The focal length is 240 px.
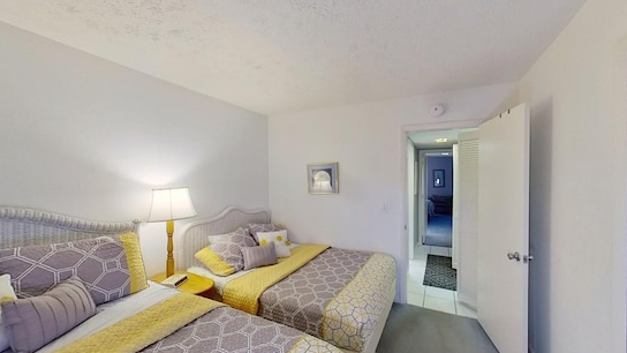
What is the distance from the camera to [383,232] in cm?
279

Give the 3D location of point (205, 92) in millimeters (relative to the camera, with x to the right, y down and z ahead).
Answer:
(-1110, -876, 2618)

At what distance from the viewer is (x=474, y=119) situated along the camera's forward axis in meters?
2.35

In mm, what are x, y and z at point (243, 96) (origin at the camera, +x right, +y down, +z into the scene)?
(-738, -871, 2686)

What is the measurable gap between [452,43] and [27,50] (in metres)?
2.69

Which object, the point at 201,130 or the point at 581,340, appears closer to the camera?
the point at 581,340

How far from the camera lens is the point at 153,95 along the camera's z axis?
223 centimetres

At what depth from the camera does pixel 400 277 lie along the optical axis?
2657 mm

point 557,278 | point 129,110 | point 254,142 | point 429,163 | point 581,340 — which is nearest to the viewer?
point 581,340

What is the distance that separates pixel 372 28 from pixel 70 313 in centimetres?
225

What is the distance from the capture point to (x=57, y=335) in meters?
1.24

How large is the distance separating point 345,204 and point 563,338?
6.85ft

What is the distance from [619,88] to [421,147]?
4.22 m

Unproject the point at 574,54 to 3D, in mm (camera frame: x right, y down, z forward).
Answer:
(1470, -682, 1259)

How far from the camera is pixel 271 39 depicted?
1582mm

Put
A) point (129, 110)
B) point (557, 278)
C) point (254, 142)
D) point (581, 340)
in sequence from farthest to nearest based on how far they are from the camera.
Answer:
1. point (254, 142)
2. point (129, 110)
3. point (557, 278)
4. point (581, 340)

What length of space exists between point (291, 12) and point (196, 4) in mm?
477

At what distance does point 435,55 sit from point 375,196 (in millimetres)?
1584

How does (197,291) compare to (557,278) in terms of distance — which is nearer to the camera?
(557,278)

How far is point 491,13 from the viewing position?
127cm

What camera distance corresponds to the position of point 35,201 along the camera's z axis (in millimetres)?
1635

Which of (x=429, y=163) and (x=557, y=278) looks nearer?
(x=557, y=278)

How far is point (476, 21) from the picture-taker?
1.34 m
